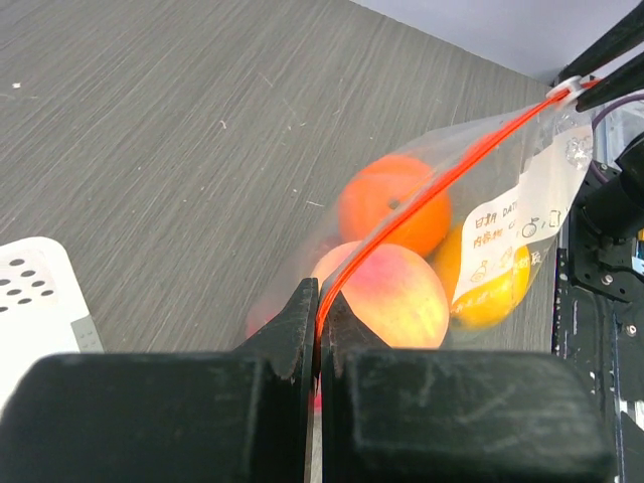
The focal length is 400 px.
Q: Estimate the camera's range to the spot at [566, 318]. Report lengths in metres.
A: 0.396
Q: How long would a straight line from the spot at [569, 252] to the spot at [277, 60] be? Report lengths in metres.
A: 0.417
Q: quick q: the spot at [237, 93] farther from cam than the spot at [618, 347]? Return a boolean.
A: True
Q: Is the spot at [277, 60] or is the spot at [622, 443] the farther one from the camera?
A: spot at [277, 60]
Q: Ranking the spot at [569, 252] and the spot at [187, 192] by distance from the camera, which comes out farther?
A: spot at [569, 252]
